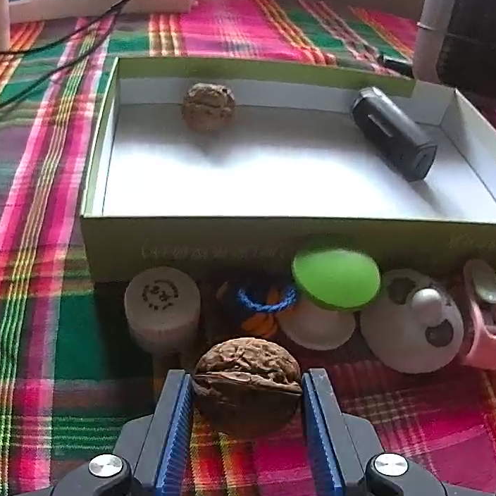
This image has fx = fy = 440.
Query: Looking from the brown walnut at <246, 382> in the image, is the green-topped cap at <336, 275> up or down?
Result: Up
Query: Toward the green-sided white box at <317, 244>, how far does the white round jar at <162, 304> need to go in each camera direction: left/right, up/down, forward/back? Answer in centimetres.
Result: 5.5 cm right; 2.1 cm up; 1.1 cm forward
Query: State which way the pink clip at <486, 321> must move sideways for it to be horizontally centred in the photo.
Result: Left
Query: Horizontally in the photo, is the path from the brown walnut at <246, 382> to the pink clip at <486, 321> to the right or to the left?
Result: Right
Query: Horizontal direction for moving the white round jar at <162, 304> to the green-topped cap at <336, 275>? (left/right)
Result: Right
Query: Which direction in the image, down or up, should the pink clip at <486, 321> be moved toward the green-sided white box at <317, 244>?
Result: Up
